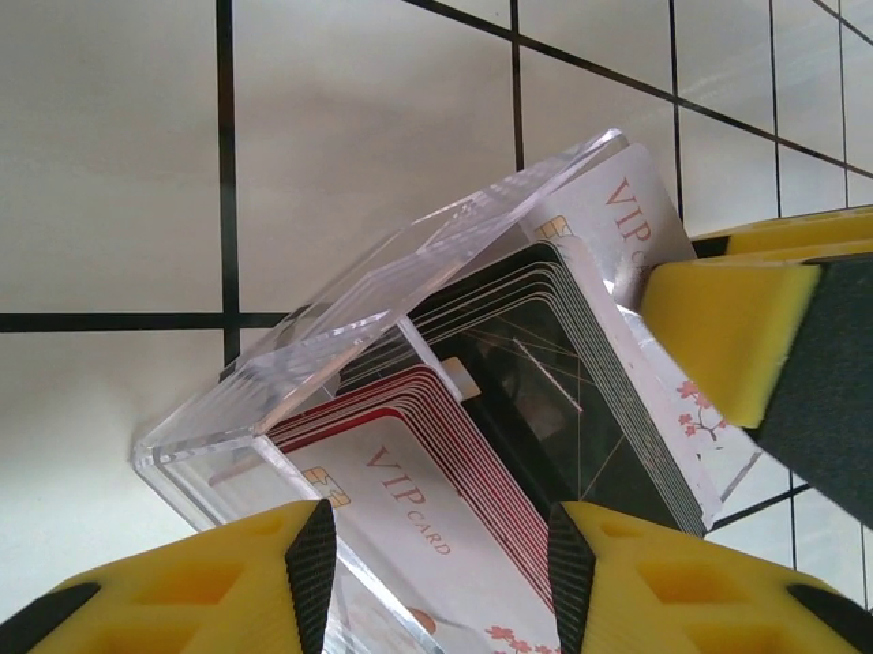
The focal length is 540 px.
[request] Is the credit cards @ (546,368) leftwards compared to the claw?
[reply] no
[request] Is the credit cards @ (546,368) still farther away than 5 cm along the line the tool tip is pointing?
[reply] no
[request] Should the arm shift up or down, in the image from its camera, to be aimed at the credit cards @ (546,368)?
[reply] up
